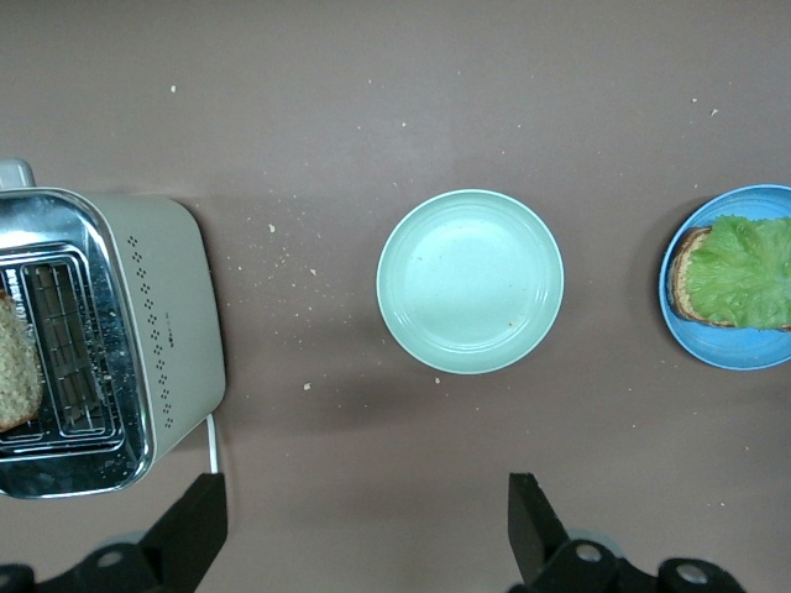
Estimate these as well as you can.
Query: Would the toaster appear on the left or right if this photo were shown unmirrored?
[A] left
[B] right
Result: [A]
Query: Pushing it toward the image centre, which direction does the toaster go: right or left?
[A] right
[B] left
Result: [A]
